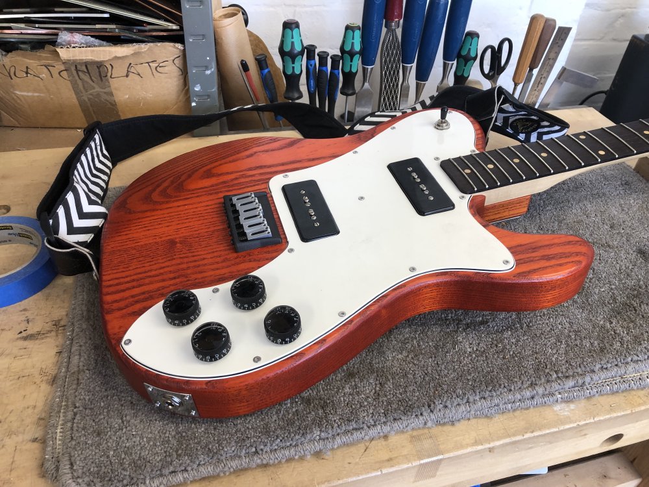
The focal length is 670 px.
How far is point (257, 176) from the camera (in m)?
0.620
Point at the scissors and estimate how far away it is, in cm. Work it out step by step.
Position in the image: (495, 60)
Endpoints: (487, 80), (505, 37)
Apparent size = √((505 - 487)² + (80 - 37)²) = 47 px
Real size ≈ 5.3 cm
Distance from the camera = focal length · real size / apparent size = 670 · 5.3 / 47 = 75.6 cm
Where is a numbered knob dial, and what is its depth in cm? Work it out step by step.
Position in the image: (211, 341)
Endpoints: (197, 358), (223, 326)
Apparent size = √((223 - 197)² + (358 - 326)²) = 41 px
Real size ≈ 3.0 cm
Distance from the camera = focal length · real size / apparent size = 670 · 3.0 / 41 = 49.0 cm
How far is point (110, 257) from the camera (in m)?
0.549
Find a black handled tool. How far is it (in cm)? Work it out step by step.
Position in the image: (350, 63)
Endpoints: (346, 121), (352, 23)
Apparent size = √((352 - 346)² + (121 - 23)²) = 98 px
Real size ≈ 10.9 cm
Distance from the camera = focal length · real size / apparent size = 670 · 10.9 / 98 = 74.5 cm
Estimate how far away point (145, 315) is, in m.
0.512
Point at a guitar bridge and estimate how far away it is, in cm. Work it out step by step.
Position in the image: (250, 221)
Endpoints: (236, 195), (264, 246)
Apparent size = √((264 - 236)² + (246 - 195)²) = 58 px
Real size ≈ 4.9 cm
Distance from the camera = focal length · real size / apparent size = 670 · 4.9 / 58 = 56.6 cm
